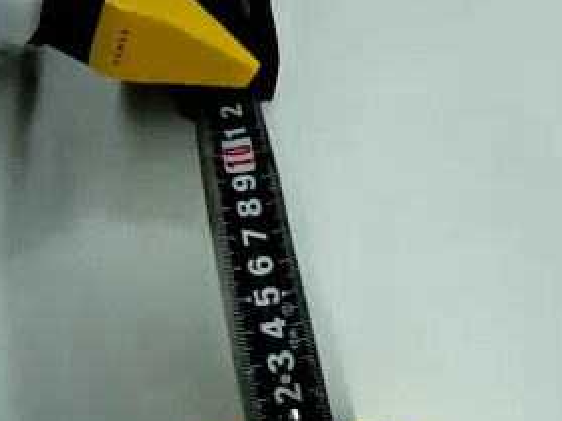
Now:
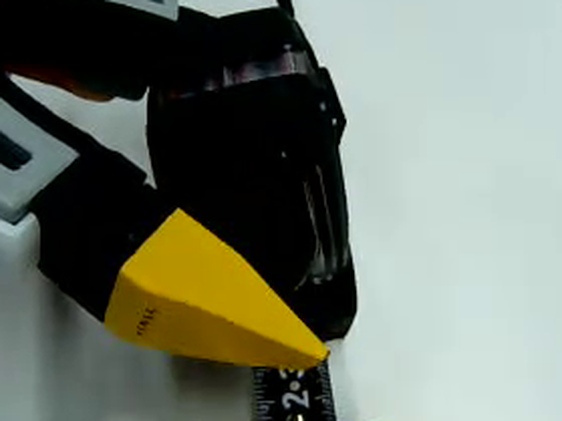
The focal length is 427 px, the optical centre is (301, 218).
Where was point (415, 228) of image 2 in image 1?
[346, 35]
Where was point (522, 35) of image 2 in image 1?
out of view
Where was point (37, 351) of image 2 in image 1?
[7, 166]
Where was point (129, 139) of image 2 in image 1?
out of view
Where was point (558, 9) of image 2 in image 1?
out of view
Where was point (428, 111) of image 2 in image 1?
out of view
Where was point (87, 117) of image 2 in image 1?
out of view
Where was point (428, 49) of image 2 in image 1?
out of view
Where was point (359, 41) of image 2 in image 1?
out of view
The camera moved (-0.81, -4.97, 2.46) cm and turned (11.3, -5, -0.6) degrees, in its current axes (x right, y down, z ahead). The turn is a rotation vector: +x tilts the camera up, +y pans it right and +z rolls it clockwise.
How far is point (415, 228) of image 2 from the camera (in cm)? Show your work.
Same point in image 1: (346, 35)
Lens distortion: too large to triangulate
Estimated depth ≈ 16.5 cm
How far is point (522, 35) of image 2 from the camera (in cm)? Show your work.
Same point in image 1: out of view, so can't triangulate
Estimated depth ≈ 21.7 cm
